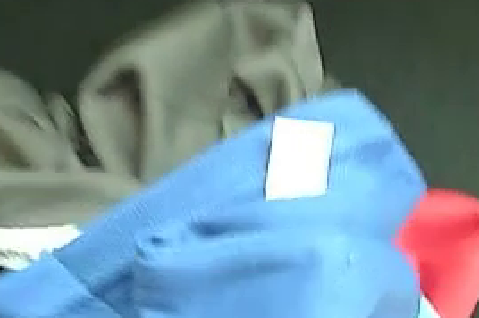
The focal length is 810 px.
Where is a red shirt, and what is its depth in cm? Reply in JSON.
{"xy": [453, 251], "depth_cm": 30.6}
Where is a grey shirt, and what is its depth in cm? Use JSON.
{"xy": [126, 115], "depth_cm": 36.4}
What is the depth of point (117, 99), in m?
0.367
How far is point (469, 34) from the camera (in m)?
0.328
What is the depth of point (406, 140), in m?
0.325
